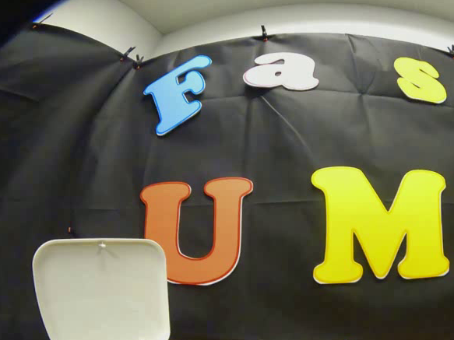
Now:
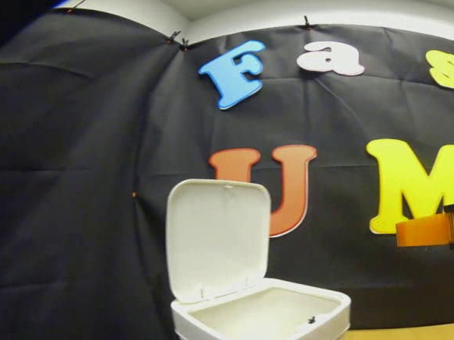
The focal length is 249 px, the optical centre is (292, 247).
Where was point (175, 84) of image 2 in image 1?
[120, 106]
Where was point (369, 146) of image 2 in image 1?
[315, 177]
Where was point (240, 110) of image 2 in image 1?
[177, 136]
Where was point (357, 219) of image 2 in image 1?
[300, 266]
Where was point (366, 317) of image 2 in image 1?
out of view
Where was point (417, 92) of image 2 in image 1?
[379, 107]
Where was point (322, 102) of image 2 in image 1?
[266, 124]
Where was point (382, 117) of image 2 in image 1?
[334, 140]
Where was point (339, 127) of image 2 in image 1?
[281, 154]
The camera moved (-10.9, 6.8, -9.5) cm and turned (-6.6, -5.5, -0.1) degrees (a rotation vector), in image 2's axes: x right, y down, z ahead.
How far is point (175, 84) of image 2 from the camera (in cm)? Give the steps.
In image 1: (120, 106)
Lens distortion: too large to triangulate
Depth by eye ≈ 68.1 cm
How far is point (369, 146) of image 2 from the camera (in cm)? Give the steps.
In image 1: (315, 177)
Lens distortion: too large to triangulate
Depth by eye ≈ 62.8 cm
